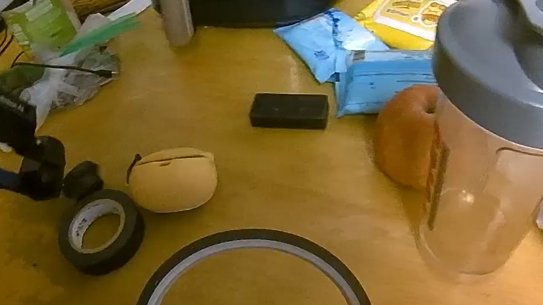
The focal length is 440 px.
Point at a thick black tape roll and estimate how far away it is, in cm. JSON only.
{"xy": [102, 258], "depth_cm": 31.8}
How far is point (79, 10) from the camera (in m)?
0.588
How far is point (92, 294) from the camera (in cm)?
32.2
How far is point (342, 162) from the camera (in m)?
0.352
